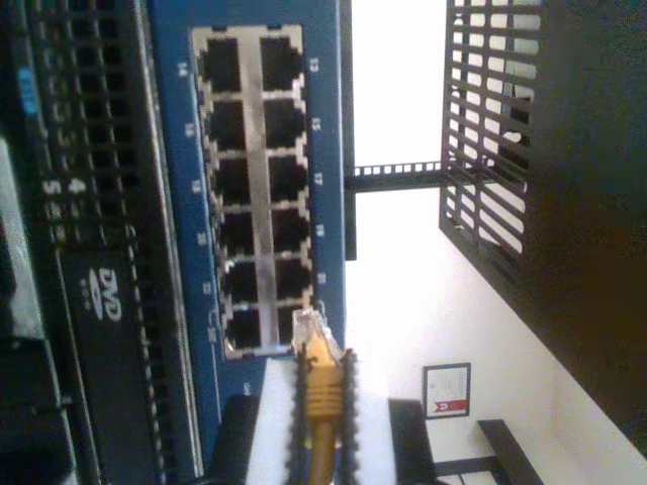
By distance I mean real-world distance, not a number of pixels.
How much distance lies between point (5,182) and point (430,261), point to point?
342.5 centimeters
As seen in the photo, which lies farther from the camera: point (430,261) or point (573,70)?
point (430,261)
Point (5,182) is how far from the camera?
14.0 centimeters
